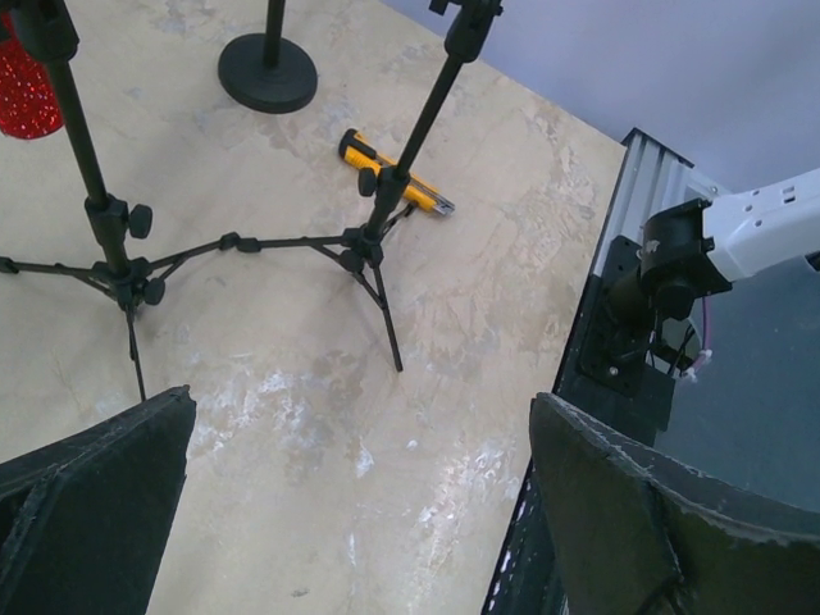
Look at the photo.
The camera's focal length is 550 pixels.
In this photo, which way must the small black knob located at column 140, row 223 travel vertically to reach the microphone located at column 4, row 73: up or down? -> Up.
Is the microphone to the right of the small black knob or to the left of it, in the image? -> Left.
